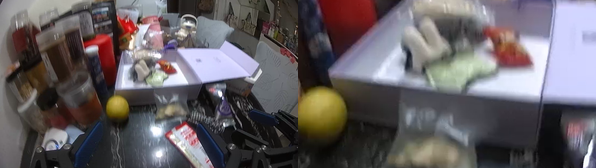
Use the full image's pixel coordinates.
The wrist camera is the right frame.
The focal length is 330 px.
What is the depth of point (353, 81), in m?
0.328
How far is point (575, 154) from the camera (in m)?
0.234
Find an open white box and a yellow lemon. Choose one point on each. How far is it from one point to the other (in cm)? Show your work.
Open white box: pixel (449, 98), depth: about 29.6 cm
Yellow lemon: pixel (320, 115), depth: about 30.8 cm
Gap in the image plane: about 12.8 cm
Depth gap = 30.8 - 29.6 = 1.2 cm
Total distance = sqrt(gap in the image plane^2 + depth gap^2) = sqrt(12.8^2 + 1.2^2) = 12.9 cm
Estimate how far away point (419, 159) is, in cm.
29.0
